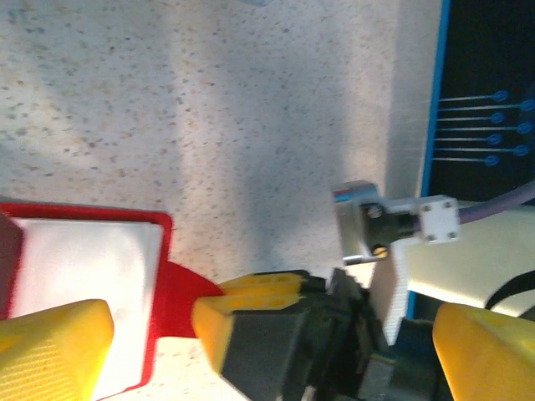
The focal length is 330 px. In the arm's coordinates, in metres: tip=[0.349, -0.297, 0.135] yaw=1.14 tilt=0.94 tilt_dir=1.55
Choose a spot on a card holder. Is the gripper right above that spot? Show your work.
Card holder: pixel (92, 215)
Going straight down, the gripper lands at: (92, 244)
Gap right in the image ≈ 0.001 m
Gap up in the image ≈ 0.015 m
Image right, in the arm's axes = (cos(yaw), sin(yaw)) = (cos(1.14), sin(1.14)) = (0.418, 0.909)
Image up, in the arm's axes = (-sin(yaw), cos(yaw)) = (-0.909, 0.418)
Move = gap right · image right + gap up · image up = 0.001 · (0.418, 0.909) + 0.015 · (-0.909, 0.418) = (-0.013, 0.007) m
Target = tip + move = (0.349, -0.297) + (-0.013, 0.007) = (0.336, -0.290) m
Length of the move = √((-0.013)² + 0.007²) = 0.015 m
Lined up (within 0.02 m)? 0.015 < 0.02, so yes
